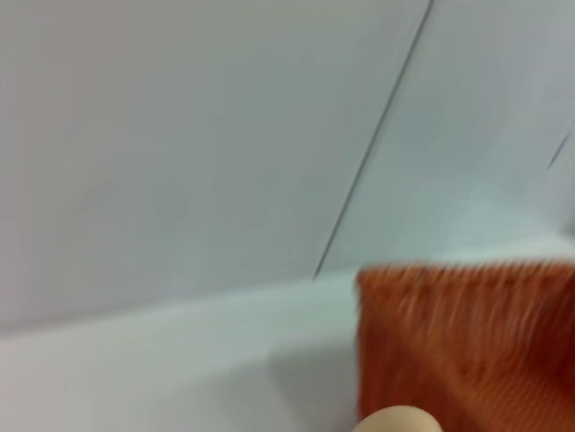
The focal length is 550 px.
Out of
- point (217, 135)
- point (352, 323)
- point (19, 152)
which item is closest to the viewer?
point (19, 152)

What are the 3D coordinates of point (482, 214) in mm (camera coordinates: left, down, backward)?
(-244, -5, -667)

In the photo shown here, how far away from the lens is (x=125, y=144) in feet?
1.039

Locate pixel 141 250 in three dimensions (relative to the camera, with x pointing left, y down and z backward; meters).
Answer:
(0.097, 0.022, -0.379)

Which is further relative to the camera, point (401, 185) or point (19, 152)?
point (401, 185)

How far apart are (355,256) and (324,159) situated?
5.75 inches

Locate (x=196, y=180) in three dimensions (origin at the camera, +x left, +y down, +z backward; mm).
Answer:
(58, -26, -371)

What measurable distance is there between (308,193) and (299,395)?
0.160 meters

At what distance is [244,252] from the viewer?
0.448 meters

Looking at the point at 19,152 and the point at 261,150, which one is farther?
the point at 261,150

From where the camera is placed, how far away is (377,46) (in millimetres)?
404

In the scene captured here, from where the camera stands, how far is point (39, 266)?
13.29 inches

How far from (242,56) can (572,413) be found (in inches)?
15.37

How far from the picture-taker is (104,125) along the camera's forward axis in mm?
302

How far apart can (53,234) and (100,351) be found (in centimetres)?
8.6

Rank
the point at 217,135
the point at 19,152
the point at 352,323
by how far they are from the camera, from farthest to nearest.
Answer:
the point at 352,323
the point at 217,135
the point at 19,152

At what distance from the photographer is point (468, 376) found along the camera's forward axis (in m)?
0.457

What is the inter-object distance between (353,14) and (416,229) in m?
0.283

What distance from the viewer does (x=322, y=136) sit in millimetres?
421

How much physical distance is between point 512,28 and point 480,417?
14.44 inches

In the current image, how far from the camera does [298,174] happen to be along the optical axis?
431mm

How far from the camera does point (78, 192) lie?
0.320 metres
